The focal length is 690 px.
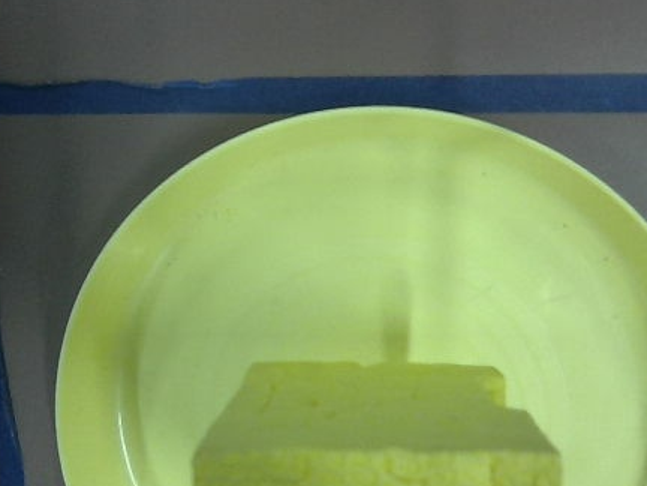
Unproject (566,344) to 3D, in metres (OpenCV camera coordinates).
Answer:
(0.072, 0.030, 0.206)

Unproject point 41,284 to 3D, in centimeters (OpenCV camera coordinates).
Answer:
(-9.2, 1.3, 22.5)

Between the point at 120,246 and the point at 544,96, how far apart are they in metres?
0.130

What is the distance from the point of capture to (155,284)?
0.214m

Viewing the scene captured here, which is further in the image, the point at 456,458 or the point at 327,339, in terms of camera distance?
the point at 327,339

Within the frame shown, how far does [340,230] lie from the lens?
0.682 feet

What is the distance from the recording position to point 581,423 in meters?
0.209

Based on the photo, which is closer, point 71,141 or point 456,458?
point 456,458

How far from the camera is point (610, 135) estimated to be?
0.199 metres

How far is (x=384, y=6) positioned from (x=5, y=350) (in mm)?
164

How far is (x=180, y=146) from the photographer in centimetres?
21.3

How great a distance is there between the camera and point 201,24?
0.677 ft

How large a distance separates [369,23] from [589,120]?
68 mm

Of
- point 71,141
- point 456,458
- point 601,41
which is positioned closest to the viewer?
point 456,458

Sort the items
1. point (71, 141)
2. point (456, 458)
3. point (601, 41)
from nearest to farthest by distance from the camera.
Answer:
1. point (456, 458)
2. point (601, 41)
3. point (71, 141)

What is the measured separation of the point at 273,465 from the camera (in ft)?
0.381

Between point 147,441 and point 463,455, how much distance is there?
0.139 m

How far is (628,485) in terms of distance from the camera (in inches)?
8.22

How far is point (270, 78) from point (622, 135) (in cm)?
10.2

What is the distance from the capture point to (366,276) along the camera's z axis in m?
0.210

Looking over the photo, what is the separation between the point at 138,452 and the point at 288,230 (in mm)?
90

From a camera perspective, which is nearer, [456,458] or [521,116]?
[456,458]

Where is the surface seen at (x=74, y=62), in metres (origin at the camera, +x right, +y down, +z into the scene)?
(-0.076, -0.055, 0.212)
